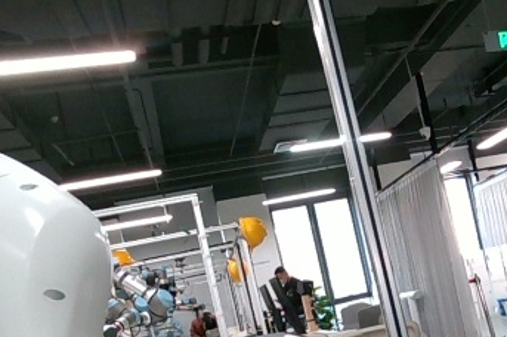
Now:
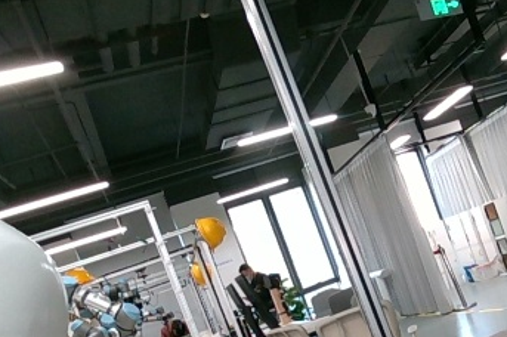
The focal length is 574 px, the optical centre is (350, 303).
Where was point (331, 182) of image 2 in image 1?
[375, 198]
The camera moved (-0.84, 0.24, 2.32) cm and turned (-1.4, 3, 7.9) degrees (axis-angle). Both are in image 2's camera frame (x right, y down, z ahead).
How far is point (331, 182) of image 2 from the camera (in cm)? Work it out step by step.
Same point in image 1: (375, 198)
Lens distortion: small
Corrected for the turn = (375, 198) rotated by (1.4, -3, -7.9) degrees = (329, 183)
Shift in x = 329 - 331 = -2 px, too small to triangulate
Depth ≈ 131.2 cm
